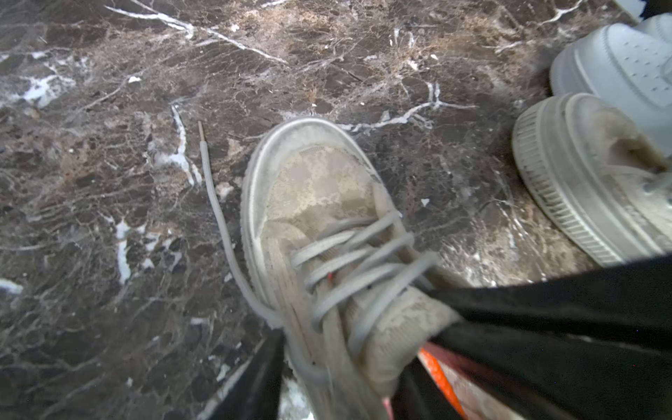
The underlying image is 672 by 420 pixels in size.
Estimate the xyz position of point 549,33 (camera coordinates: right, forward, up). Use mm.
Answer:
(286, 306, 207)

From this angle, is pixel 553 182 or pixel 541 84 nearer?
pixel 553 182

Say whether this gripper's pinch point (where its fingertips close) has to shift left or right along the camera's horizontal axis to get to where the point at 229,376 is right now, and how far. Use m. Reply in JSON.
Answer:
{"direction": "left", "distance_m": 0.060}

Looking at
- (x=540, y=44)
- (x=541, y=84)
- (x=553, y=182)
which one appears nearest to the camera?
(x=553, y=182)

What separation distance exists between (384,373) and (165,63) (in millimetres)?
266

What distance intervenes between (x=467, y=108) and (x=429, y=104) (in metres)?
0.041

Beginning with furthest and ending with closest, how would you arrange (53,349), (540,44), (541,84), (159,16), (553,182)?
(540,44) → (541,84) → (159,16) → (553,182) → (53,349)

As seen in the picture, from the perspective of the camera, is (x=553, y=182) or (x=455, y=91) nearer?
(x=553, y=182)

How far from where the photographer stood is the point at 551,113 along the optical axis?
0.193 meters

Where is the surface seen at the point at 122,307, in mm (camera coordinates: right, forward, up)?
(-127, 145, -60)

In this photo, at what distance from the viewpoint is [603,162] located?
6.94 inches

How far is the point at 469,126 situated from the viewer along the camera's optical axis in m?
0.234

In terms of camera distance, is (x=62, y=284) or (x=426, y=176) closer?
(x=62, y=284)

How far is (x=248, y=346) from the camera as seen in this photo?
0.484 feet

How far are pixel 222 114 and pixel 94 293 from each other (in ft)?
0.472

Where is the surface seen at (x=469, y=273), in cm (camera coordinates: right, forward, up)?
(10.9, 18.4, -5.1)

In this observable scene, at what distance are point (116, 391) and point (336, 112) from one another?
0.232 metres

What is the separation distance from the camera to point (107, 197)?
0.164 metres

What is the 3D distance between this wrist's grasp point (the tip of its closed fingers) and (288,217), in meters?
0.056

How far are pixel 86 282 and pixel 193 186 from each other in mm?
82

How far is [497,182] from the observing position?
0.217 metres

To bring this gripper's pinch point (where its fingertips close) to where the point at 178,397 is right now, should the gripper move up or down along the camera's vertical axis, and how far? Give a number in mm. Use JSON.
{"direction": "down", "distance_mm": 54}

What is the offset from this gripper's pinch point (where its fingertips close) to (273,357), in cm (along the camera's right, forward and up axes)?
(-1.9, -1.7, 0.3)

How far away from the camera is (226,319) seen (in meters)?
0.151

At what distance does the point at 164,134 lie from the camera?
18.5cm

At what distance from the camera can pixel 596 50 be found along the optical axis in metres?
0.235

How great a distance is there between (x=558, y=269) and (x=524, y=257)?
0.100ft
